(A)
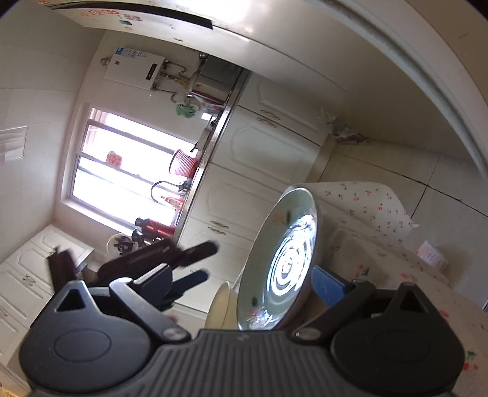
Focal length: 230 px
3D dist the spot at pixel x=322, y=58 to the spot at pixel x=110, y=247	2.19 m.
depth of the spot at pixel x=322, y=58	0.46 m.
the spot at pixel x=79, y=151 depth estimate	1.76 m.
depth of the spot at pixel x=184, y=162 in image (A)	1.76 m.
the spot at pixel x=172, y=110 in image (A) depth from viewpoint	1.60 m.
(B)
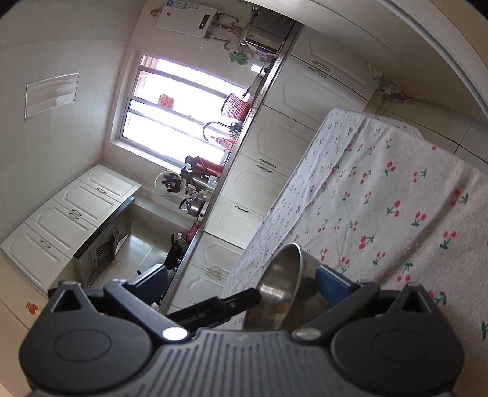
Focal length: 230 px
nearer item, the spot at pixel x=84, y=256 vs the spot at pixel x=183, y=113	The spot at pixel x=84, y=256.
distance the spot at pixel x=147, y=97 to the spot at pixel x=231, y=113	0.95 m.
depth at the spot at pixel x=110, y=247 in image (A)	1.92 m.
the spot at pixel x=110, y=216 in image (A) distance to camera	2.00 m.
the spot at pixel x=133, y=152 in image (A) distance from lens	1.86 m.
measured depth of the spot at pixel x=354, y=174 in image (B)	0.22 m.
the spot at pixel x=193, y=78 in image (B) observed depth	1.81 m.
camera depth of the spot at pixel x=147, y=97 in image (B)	1.94 m.
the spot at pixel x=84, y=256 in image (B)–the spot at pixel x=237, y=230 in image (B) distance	1.21 m.
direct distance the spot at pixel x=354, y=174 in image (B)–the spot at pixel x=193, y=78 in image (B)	2.07 m.
